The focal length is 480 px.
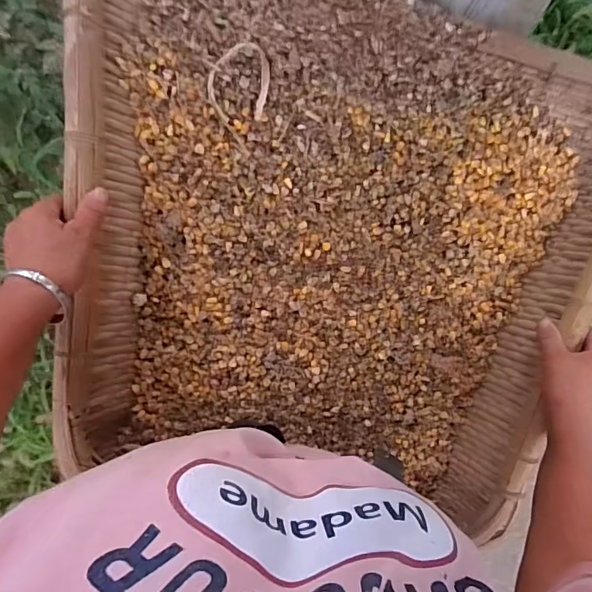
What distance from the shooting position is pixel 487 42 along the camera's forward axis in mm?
522

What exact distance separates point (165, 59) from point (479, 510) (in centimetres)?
58.6

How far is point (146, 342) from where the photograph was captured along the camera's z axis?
56.2 centimetres

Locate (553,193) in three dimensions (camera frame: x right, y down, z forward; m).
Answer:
(0.294, -0.113, 0.536)

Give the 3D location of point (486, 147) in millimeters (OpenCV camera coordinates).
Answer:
(206, -156, 520)

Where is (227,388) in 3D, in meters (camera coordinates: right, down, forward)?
(-0.077, 0.111, 0.560)

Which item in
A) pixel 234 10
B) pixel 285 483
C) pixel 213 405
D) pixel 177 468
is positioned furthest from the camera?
pixel 213 405

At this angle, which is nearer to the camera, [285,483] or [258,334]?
[285,483]

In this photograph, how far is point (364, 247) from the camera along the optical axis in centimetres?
53.1

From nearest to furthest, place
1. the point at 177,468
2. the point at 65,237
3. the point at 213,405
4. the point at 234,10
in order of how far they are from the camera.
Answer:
the point at 177,468, the point at 65,237, the point at 234,10, the point at 213,405

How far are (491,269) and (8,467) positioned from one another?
3.387ft

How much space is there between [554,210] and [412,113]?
196 mm

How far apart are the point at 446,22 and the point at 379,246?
236 millimetres

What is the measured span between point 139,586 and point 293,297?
0.38 metres

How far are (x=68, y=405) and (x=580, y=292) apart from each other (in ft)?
1.75

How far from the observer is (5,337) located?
1.224 feet

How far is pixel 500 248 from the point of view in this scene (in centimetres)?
54.4

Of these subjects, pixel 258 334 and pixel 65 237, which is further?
pixel 258 334

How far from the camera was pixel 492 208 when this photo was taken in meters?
0.53

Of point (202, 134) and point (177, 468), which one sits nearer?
point (177, 468)

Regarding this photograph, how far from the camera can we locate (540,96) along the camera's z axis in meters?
0.53

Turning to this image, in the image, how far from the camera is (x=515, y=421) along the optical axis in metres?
0.52

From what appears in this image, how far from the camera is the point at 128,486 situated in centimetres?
24.8
